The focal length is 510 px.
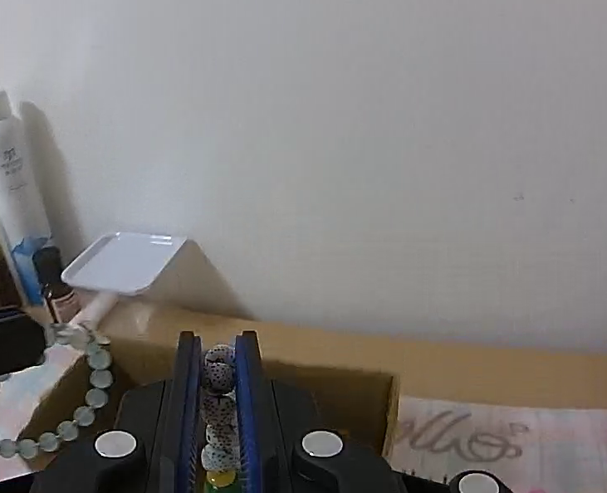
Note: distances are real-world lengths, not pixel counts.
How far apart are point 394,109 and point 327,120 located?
0.054 metres

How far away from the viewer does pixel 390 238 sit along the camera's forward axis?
42.8cm

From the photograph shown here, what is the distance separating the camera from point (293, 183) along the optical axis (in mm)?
427

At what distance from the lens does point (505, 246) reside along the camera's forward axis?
1.321 feet

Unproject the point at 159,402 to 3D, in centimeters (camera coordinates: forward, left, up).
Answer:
(9.0, 2.6, -2.9)

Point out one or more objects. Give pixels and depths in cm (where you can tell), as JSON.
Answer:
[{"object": "bracelet", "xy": [59, 430]}, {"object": "box", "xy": [350, 404], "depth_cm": 26.0}]

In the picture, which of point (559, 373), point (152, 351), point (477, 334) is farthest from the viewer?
point (477, 334)

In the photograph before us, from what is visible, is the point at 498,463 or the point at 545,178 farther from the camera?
the point at 545,178

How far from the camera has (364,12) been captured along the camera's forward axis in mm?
345

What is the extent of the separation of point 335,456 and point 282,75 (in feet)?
1.146

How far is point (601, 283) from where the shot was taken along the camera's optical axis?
392mm

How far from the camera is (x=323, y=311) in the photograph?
0.482 metres

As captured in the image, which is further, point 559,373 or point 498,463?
point 559,373

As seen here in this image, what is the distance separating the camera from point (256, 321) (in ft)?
1.632

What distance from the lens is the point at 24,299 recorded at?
1.676ft

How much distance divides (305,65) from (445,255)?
19.3 centimetres

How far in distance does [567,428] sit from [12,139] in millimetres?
555

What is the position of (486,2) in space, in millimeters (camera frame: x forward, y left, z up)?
(319, -137, 169)
